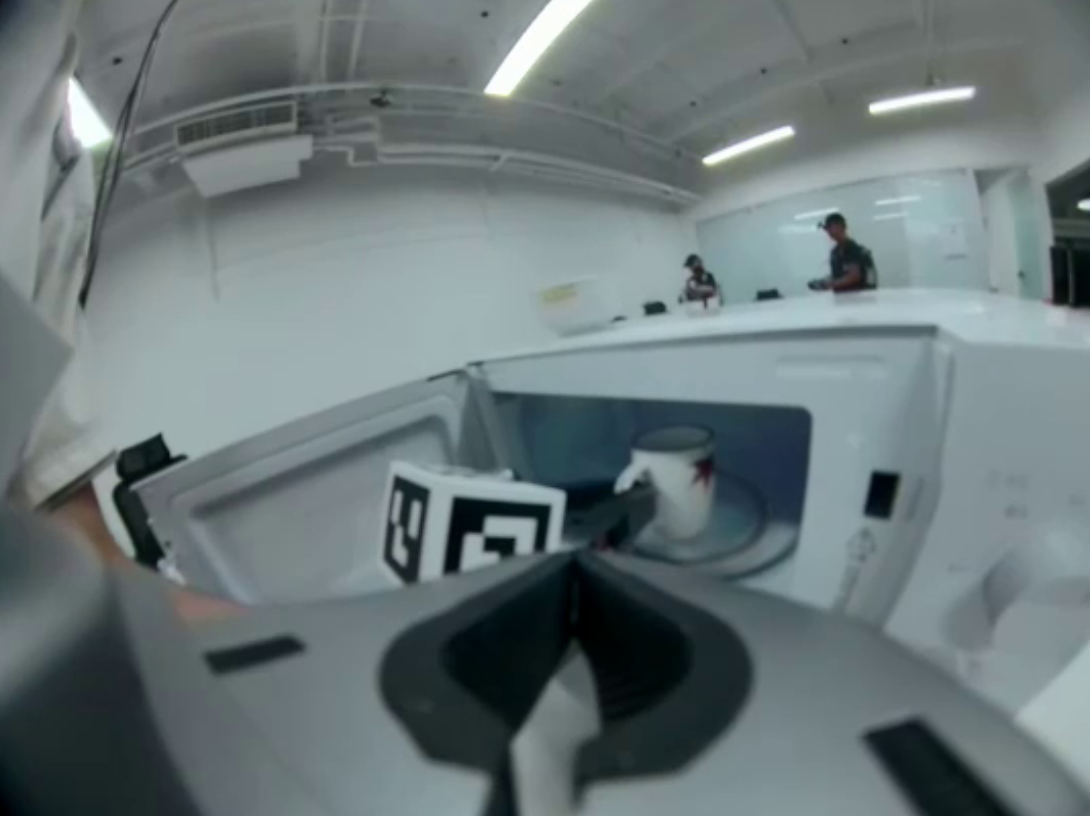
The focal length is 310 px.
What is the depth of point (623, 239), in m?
4.05
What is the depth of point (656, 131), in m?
3.69
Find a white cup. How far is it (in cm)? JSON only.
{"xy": [672, 457], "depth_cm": 24.4}
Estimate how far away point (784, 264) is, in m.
3.88
